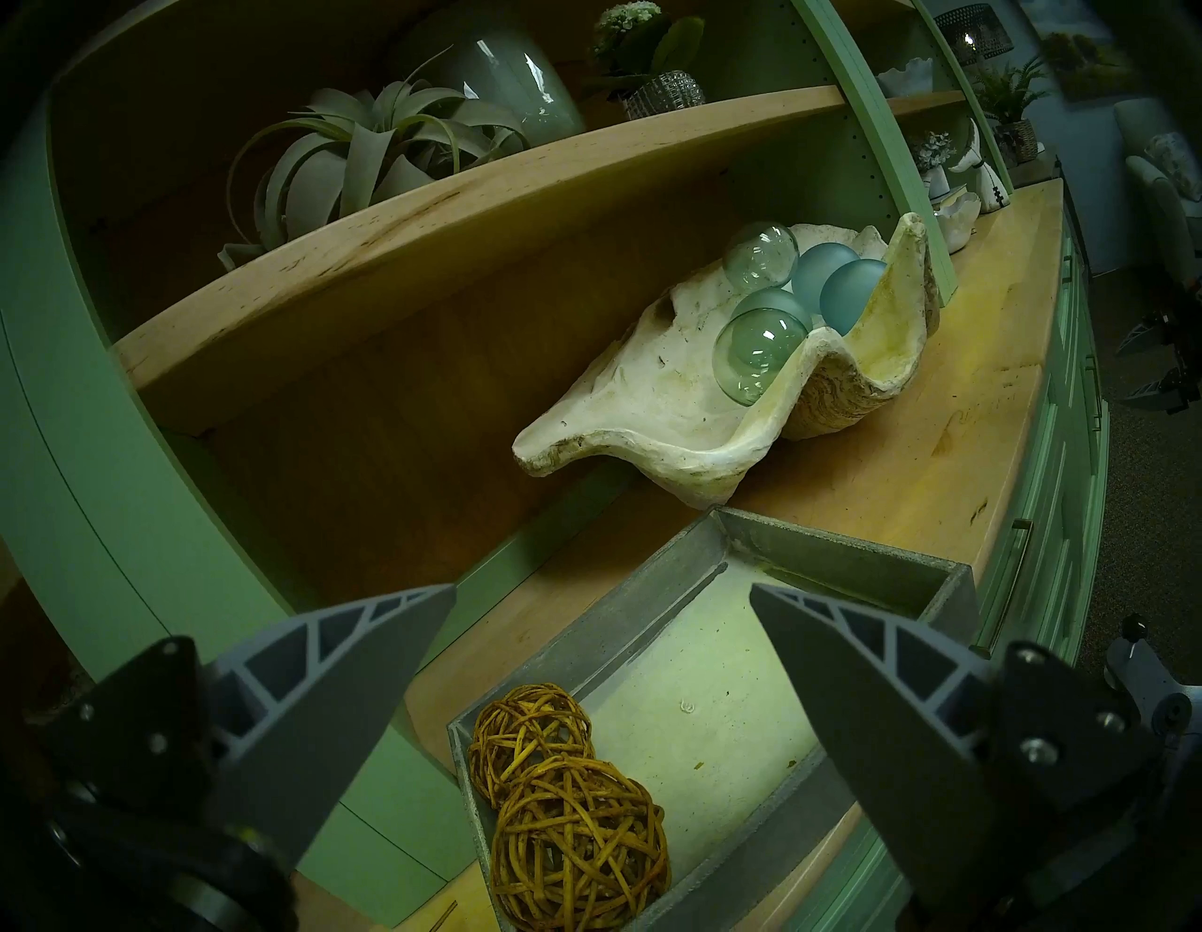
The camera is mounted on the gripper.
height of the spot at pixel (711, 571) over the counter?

Approx. 0 mm

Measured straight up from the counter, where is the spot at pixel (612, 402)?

Approx. 141 mm

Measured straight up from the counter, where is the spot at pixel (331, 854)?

Approx. 76 mm

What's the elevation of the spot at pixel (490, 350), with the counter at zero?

Approx. 257 mm

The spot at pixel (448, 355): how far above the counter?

Approx. 277 mm

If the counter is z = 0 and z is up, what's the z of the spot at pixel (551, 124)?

Approx. 415 mm

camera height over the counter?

Approx. 239 mm

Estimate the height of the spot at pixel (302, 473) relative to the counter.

Approx. 252 mm

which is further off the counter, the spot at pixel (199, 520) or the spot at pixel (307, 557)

The spot at pixel (199, 520)

